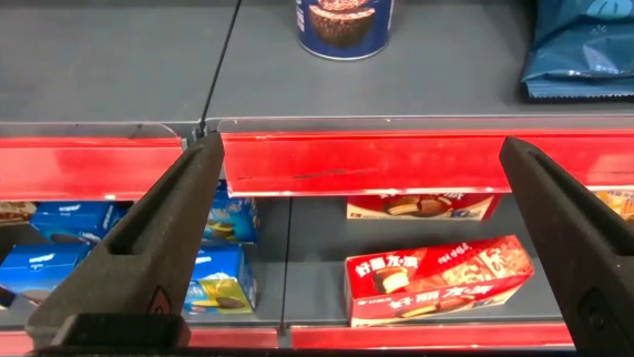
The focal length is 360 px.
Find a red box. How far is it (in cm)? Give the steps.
Pixel: (405, 284)
Endpoints: (346, 293), (532, 268)
Apparent size = sqrt((532 - 346)^2 + (293 - 268)^2) = 188 px
Physical size ≈ 24.4 cm
Distance = focal length * physical size / apparent size = 360 * 24.4 / 188 = 46.7 cm
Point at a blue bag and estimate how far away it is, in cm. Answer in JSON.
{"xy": [614, 36], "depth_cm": 18.7}
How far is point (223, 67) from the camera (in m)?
0.234
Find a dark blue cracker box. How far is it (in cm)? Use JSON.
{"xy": [223, 283], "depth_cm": 46.6}
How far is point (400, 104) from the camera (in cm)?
21.8
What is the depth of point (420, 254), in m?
0.486
